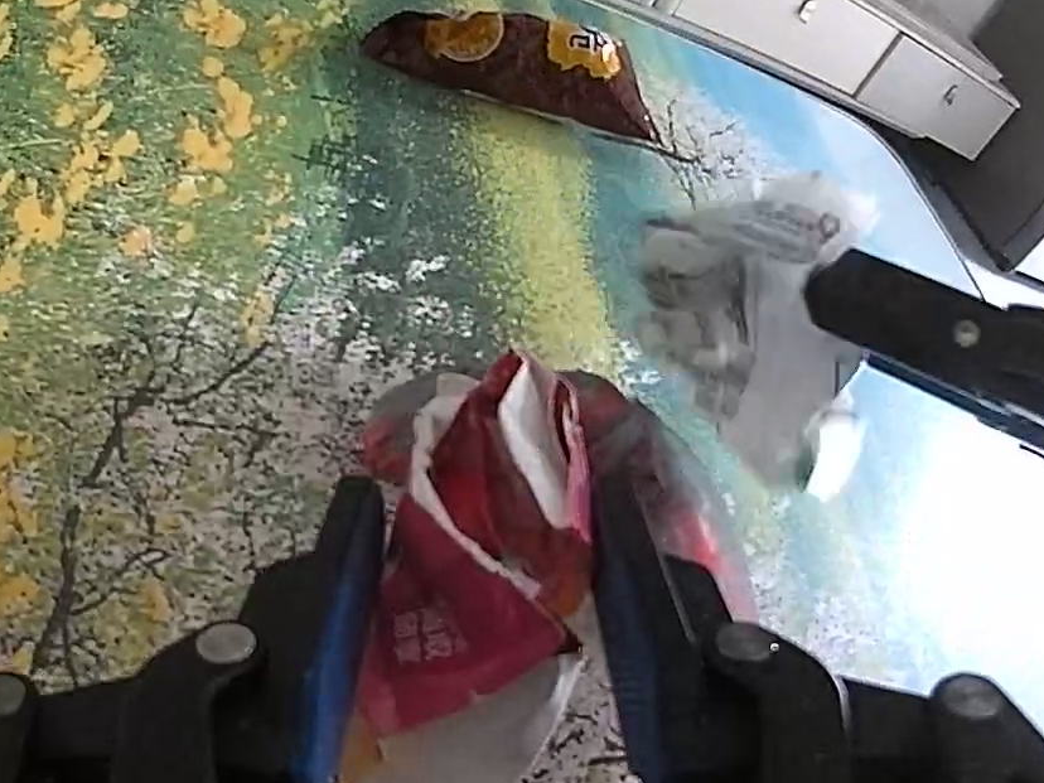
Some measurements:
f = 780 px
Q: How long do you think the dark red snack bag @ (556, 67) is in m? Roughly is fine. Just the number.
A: 0.10
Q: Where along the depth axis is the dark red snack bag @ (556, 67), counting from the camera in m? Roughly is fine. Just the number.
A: 0.27
